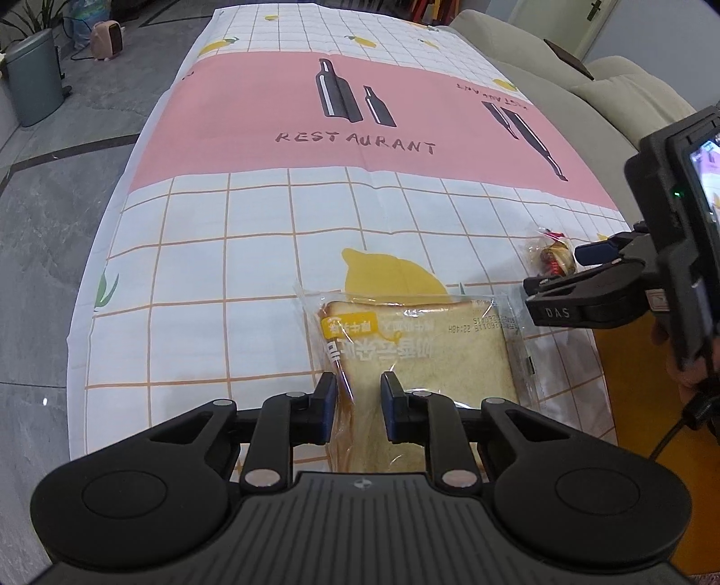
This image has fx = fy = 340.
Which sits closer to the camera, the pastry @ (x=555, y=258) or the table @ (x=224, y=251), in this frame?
the table
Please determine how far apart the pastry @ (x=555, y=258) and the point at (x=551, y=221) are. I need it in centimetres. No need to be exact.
~9 cm
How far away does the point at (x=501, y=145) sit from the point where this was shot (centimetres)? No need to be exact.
~38 cm
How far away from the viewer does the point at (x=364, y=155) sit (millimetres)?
~289 mm
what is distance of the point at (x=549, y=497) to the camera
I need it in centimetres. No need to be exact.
~5 cm
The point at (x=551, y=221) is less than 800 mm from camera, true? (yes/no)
yes
